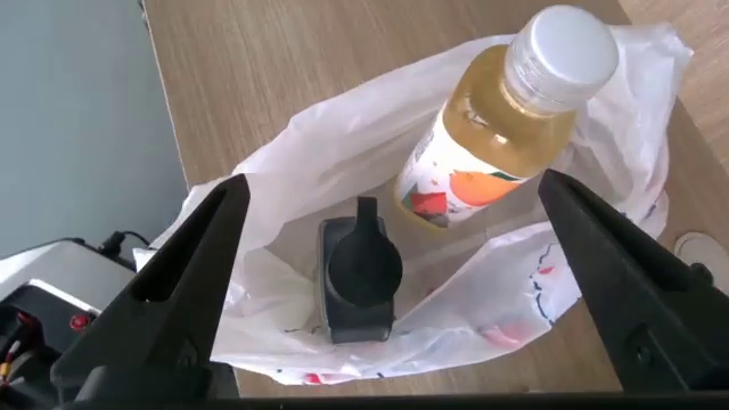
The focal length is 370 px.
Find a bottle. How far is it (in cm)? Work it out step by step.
Position in the image: (497, 137)
Opposite edges: (457, 85), (559, 152)
Size in the image = √((559 - 457)² + (152 - 85)²) = 122 px
Physical size ≈ 6.1 cm
Distance = focal length × physical size / size in the image = 370 × 6.1 / 122 = 18.5 cm
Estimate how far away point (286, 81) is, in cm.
32.2
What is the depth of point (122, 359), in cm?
6.3
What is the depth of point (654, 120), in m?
0.242
